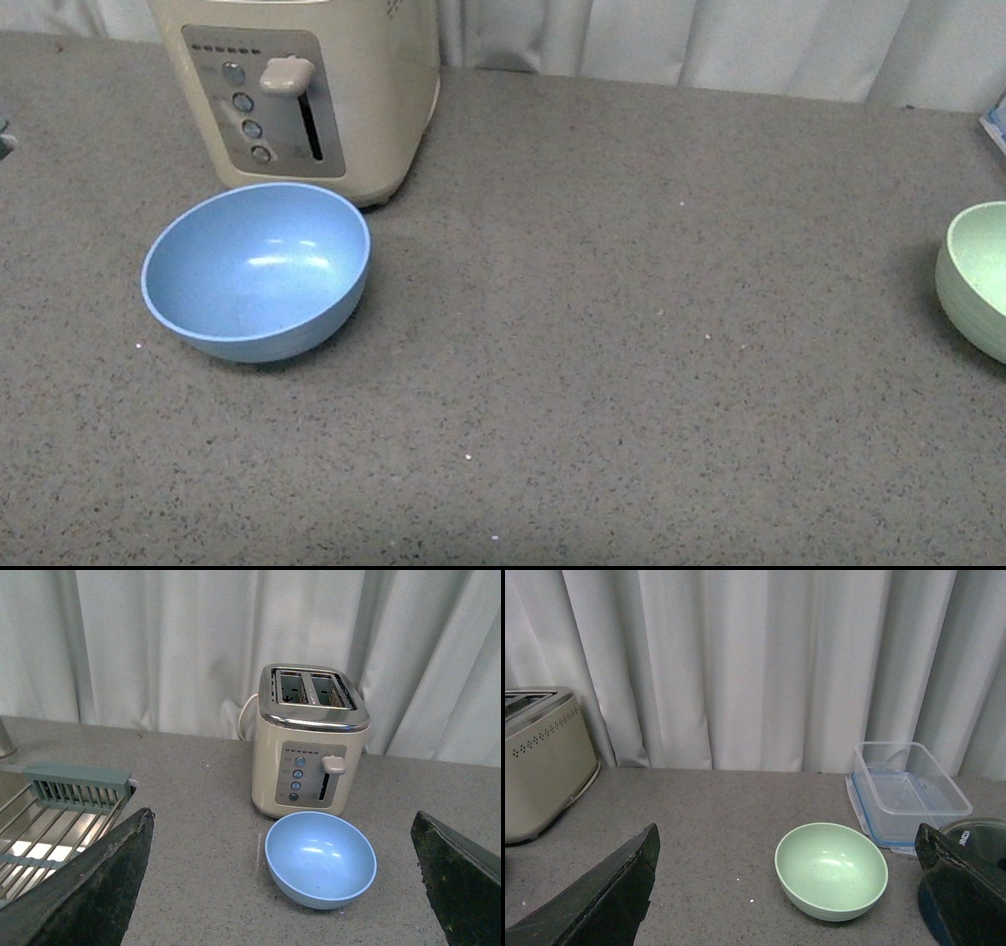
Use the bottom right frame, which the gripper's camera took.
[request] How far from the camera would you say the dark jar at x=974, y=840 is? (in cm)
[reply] 39.1
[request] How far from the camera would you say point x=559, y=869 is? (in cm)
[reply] 44.5
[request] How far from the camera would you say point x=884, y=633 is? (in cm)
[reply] 54.8
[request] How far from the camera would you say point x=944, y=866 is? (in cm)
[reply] 8.6
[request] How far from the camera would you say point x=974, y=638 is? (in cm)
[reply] 51.8
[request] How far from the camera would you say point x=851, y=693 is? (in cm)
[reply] 57.7
